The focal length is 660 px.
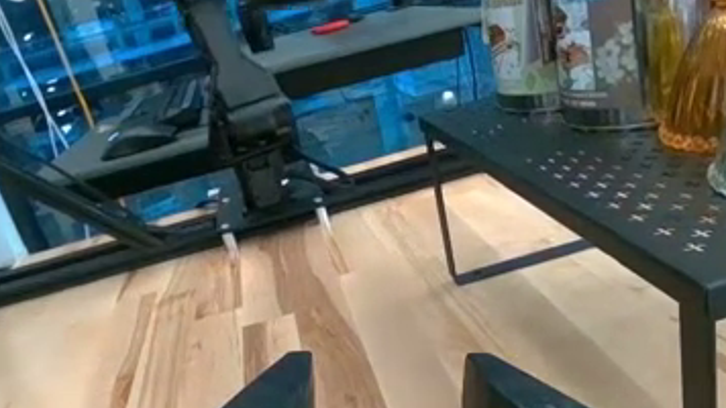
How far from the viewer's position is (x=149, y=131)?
1.036 m

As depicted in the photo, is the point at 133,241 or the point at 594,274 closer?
the point at 594,274

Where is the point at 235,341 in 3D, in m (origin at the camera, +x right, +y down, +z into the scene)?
(-0.100, 0.108, 0.509)

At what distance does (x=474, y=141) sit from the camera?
1.253ft

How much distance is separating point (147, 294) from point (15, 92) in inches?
123.32

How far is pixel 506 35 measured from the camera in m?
0.394

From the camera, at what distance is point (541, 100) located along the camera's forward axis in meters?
0.395

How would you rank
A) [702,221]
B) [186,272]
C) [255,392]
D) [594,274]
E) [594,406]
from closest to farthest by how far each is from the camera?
[255,392] → [702,221] → [594,406] → [594,274] → [186,272]

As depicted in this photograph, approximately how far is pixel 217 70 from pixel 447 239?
0.323 m

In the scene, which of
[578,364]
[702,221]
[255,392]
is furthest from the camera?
[578,364]

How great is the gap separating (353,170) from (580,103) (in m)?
0.520

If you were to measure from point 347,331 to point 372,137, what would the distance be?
8.914 ft

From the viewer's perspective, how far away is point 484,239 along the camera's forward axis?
587 mm

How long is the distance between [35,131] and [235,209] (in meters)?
3.023

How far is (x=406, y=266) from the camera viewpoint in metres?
0.568

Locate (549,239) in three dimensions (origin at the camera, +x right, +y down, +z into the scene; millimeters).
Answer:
(155, 31, 557)

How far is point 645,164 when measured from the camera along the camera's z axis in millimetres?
288

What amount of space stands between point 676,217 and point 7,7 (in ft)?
11.727

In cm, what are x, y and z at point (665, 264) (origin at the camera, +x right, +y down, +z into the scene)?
(9.2, 1.9, 20.5)

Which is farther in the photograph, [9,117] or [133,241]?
[9,117]

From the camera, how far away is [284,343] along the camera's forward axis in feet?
1.612

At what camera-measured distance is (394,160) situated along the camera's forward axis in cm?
84.6
